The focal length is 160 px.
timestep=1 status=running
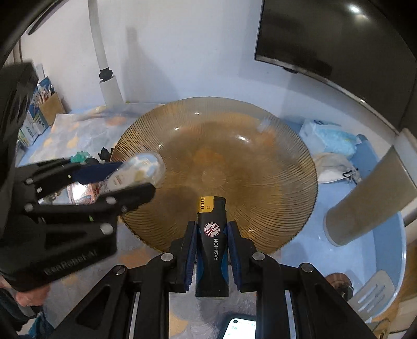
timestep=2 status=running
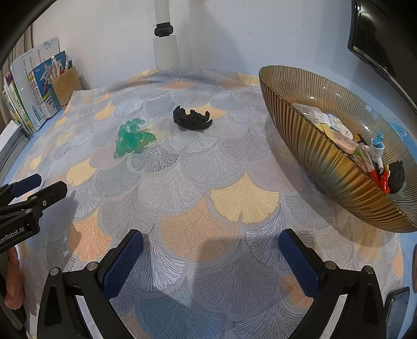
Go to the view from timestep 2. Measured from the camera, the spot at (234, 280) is 93 millimetres away.
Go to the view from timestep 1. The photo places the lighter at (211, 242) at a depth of 111 millimetres.
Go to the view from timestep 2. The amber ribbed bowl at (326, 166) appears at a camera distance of 77 millimetres.
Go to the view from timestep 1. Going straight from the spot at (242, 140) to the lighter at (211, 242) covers 207 millimetres.
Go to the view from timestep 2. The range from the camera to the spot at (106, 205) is 125 millimetres.
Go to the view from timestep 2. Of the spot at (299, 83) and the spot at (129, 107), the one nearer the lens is the spot at (299, 83).
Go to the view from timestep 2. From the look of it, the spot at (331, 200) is 125 millimetres from the camera.
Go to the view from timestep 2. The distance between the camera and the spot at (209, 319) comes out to 77 millimetres.
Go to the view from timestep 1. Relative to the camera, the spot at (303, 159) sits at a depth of 207 millimetres.
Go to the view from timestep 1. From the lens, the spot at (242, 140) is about 272 millimetres away.
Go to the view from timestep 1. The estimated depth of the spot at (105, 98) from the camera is 303 millimetres.
